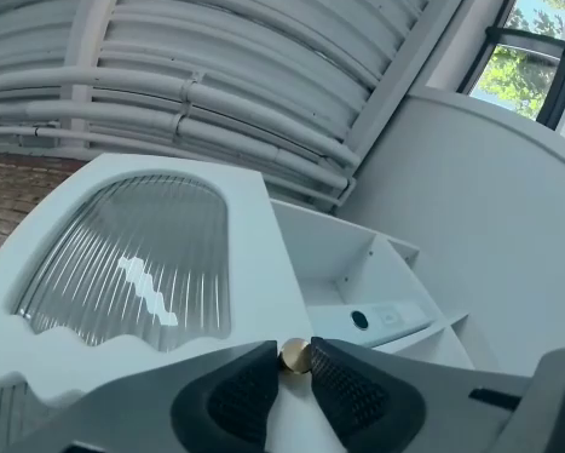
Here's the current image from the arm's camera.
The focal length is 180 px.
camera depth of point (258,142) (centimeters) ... 94
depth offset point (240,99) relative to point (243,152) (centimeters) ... -14
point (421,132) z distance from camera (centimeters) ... 90
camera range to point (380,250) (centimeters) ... 51
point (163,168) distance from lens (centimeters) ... 22
